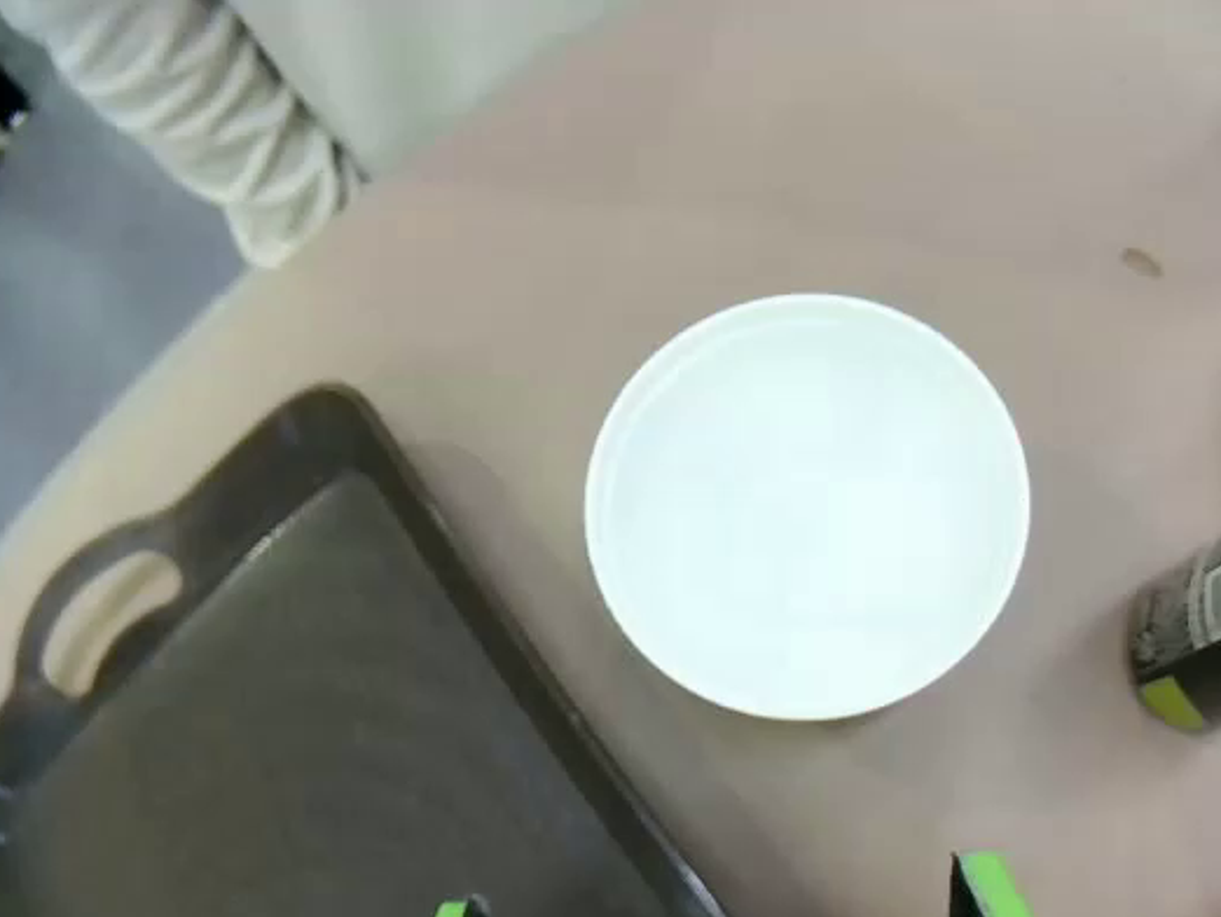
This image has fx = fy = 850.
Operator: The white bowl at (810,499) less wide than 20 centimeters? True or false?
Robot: True.
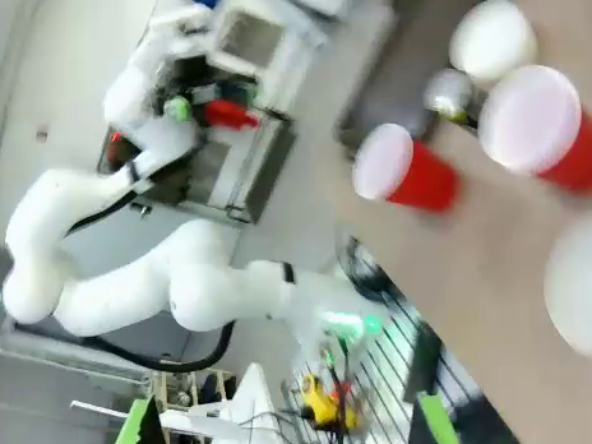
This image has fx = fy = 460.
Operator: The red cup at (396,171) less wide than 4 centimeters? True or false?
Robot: False.
